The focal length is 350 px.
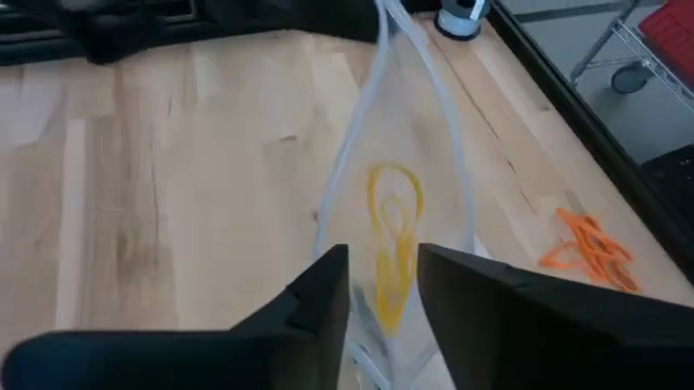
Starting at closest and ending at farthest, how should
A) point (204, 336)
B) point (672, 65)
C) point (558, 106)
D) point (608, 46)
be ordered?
1. point (204, 336)
2. point (558, 106)
3. point (672, 65)
4. point (608, 46)

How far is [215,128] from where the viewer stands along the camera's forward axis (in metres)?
0.367

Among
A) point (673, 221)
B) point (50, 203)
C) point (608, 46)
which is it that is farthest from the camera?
point (608, 46)

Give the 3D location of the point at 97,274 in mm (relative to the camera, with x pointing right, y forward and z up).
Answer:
(-207, 286, -64)

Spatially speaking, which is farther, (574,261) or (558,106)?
(558,106)

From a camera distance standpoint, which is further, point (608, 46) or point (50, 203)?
point (608, 46)

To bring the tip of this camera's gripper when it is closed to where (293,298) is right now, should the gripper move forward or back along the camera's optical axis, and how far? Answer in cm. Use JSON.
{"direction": "back", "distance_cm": 4.1}

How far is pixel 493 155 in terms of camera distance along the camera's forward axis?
38.3 cm

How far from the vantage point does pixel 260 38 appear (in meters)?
0.442

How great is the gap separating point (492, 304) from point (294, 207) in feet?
0.906

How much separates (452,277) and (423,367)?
22.7cm

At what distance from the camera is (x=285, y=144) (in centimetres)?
36.4

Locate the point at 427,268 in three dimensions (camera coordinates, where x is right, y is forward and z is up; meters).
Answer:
(0.022, 0.097, -0.020)

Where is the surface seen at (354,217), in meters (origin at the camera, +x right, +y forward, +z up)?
(0.005, 0.331, -0.019)

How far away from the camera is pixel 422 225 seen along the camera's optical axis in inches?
13.11

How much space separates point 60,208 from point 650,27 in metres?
1.486

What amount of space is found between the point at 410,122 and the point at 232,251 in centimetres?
23.3

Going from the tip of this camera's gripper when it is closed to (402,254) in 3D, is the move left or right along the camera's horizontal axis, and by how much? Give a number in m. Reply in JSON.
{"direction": "right", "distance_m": 0.038}

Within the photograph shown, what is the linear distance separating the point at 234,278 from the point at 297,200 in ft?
0.295

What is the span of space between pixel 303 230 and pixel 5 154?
0.294 m

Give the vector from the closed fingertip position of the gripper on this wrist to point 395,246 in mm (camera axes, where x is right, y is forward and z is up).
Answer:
(32, 211, -27)

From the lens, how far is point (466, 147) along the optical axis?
0.384m

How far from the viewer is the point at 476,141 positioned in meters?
0.390

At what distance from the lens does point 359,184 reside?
13.75 inches

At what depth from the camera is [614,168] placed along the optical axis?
377 millimetres

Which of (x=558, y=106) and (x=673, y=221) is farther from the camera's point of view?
(x=558, y=106)

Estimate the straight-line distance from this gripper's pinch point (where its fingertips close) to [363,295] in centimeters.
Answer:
19.9
